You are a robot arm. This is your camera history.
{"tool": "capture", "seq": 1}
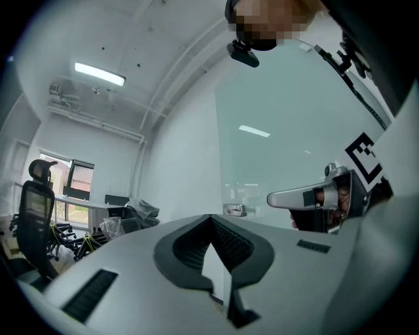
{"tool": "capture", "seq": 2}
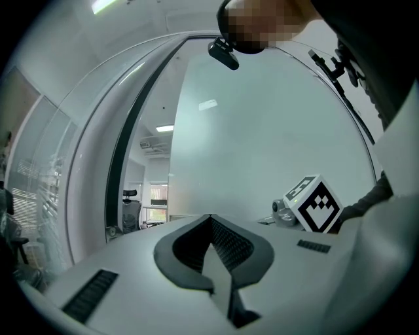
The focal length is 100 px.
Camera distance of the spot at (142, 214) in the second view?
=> Approximately 11.4 ft
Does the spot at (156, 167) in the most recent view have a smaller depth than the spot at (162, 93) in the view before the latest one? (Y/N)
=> N
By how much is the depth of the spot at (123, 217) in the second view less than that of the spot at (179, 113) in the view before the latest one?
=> 2.4 ft
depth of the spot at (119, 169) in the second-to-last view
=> Approximately 7.7 ft
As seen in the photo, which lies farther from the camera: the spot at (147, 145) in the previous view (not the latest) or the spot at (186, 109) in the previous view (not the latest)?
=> The spot at (147, 145) in the previous view (not the latest)
